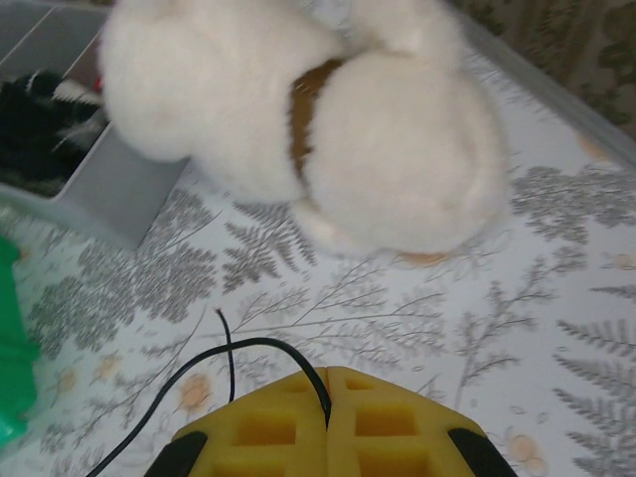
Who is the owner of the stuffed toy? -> The photo cannot show that.
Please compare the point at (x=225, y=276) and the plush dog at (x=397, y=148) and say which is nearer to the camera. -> I'd say the plush dog at (x=397, y=148).
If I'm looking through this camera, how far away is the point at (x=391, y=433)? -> That's 7 cm.
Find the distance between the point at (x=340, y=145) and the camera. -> The camera is 19 cm from the point at (x=340, y=145).
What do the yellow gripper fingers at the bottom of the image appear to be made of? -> They appear to be made of molded or printed plastic.
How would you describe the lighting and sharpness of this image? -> Rather dim and slightly blurry.
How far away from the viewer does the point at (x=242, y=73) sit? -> Its depth is about 19 cm.
